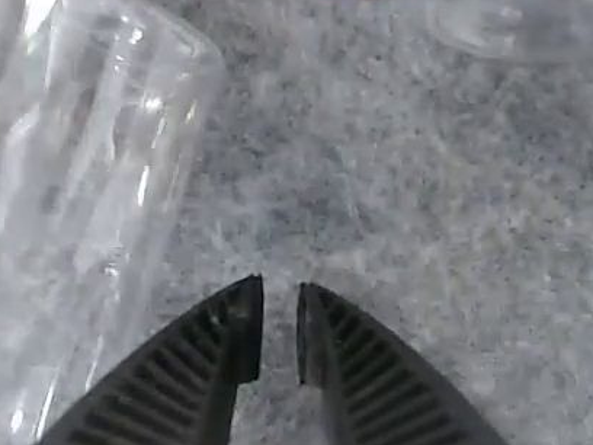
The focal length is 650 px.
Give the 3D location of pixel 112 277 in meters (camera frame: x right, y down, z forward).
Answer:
(-0.039, 0.012, 0.144)

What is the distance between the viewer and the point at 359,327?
4.67 inches

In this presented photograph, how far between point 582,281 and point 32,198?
0.410 ft

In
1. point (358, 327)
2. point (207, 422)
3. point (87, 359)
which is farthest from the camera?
point (87, 359)

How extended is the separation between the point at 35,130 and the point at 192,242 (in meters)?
0.042

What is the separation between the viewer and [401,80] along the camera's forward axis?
15.2 cm

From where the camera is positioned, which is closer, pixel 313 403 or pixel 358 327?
pixel 358 327

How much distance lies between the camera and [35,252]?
144 mm

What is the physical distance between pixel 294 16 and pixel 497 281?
7.8cm

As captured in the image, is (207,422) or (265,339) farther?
(265,339)

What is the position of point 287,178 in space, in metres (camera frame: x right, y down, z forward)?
(-0.002, -0.010, 0.149)

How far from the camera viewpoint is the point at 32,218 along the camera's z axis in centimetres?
14.4

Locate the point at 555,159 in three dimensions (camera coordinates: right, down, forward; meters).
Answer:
(0.062, -0.015, 0.153)

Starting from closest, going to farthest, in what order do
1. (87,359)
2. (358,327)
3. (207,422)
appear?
(207,422) < (358,327) < (87,359)

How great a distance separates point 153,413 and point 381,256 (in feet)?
0.225

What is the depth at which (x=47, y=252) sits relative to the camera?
0.144 metres

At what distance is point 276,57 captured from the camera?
15.0 cm

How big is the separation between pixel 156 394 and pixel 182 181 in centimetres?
5.8

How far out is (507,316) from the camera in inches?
5.89

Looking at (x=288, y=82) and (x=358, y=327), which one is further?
(x=288, y=82)

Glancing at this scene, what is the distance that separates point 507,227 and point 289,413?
0.065 m

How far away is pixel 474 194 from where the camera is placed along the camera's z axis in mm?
151

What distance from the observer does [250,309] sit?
0.122 metres
